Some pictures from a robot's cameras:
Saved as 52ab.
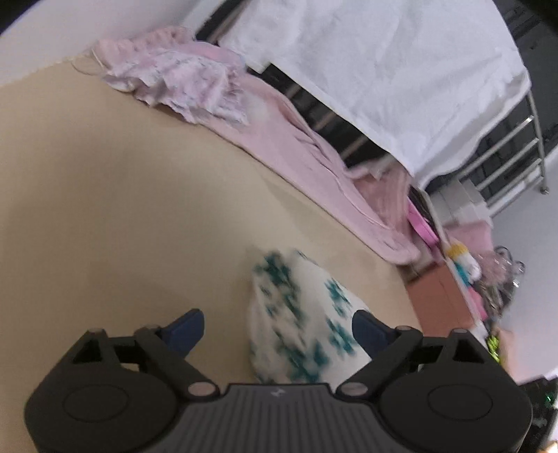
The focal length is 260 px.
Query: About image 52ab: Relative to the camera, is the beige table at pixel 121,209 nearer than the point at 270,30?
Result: yes
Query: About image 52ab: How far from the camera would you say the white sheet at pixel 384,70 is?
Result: about 0.528 m
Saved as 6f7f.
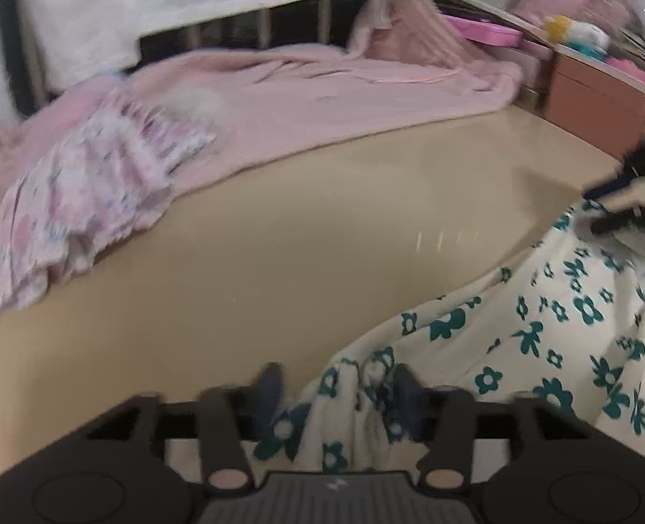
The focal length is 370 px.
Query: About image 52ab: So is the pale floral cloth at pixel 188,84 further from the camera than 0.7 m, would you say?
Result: no
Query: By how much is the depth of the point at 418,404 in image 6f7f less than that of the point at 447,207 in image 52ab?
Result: 0.682 m
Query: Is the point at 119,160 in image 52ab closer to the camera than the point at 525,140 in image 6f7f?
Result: yes
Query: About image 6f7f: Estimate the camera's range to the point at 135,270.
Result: about 0.248 m
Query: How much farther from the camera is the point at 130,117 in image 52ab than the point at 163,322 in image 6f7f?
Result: 0.034 m
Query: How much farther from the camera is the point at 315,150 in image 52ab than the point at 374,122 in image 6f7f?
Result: 0.240 m
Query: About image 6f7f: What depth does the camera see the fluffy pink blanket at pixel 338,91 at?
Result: about 0.500 m
